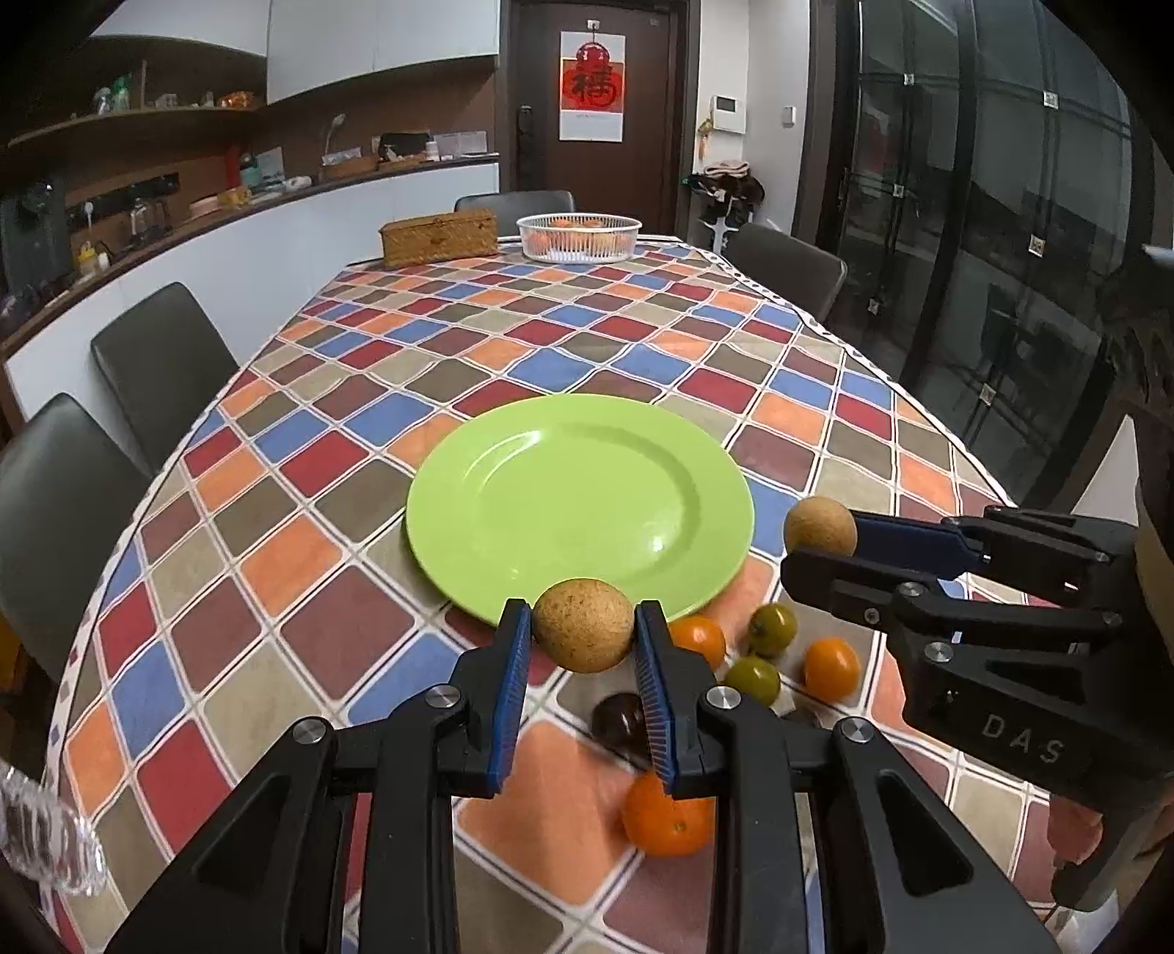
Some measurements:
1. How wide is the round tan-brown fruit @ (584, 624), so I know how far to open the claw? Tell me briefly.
The round tan-brown fruit @ (584, 624) is roughly 2.6 centimeters across.
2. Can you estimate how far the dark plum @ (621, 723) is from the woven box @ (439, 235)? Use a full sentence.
distance from the woven box @ (439, 235) to the dark plum @ (621, 723) is roughly 97.0 centimeters
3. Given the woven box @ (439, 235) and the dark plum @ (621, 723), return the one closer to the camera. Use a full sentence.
For the woven box @ (439, 235) versus the dark plum @ (621, 723), closer to the camera is the dark plum.
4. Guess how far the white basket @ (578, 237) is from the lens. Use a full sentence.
From the viewpoint of this photo, the white basket @ (578, 237) is 79.6 centimeters away.
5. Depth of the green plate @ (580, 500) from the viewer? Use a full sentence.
From where the picture was taken, the green plate @ (580, 500) is about 30.1 centimeters away.
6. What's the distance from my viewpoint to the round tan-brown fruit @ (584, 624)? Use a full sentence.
Along the camera's viewing axis, the round tan-brown fruit @ (584, 624) is 11.1 centimeters out.
